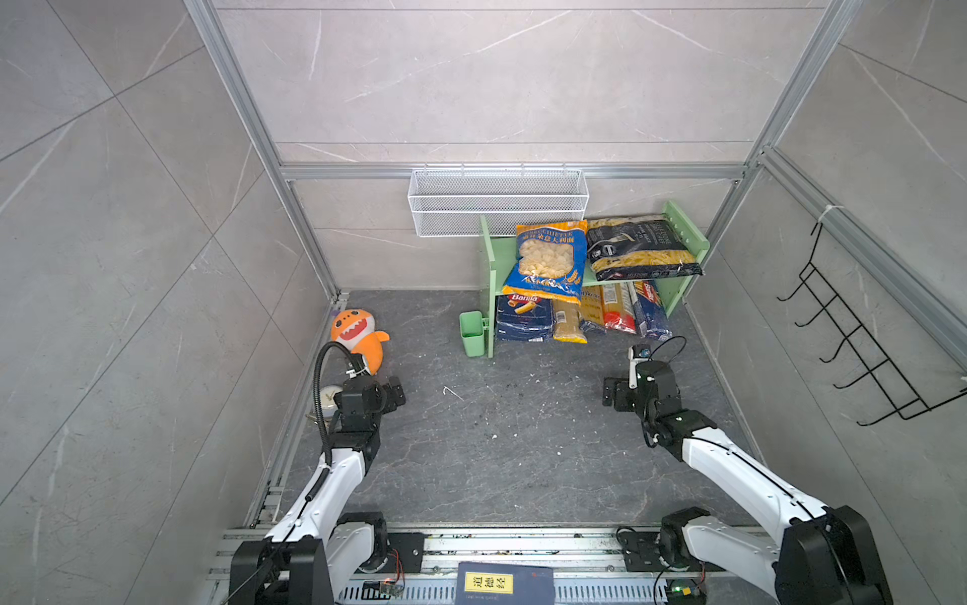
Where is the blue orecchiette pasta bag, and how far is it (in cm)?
(549, 262), 82.5 cm
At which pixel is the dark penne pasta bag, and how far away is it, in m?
(623, 247), 0.857 m
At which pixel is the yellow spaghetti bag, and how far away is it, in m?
(567, 314), 0.961 m
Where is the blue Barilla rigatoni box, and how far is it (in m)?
(517, 317), 0.920 m
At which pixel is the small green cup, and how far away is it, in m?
(474, 324), 1.032 m
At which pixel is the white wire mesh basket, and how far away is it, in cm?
(463, 196), 93.5 cm
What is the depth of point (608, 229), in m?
0.910
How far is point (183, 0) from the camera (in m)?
0.667
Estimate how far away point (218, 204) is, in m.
0.775
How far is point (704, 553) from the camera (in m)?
0.605
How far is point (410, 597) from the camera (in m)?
0.709
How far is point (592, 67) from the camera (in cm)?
76.7
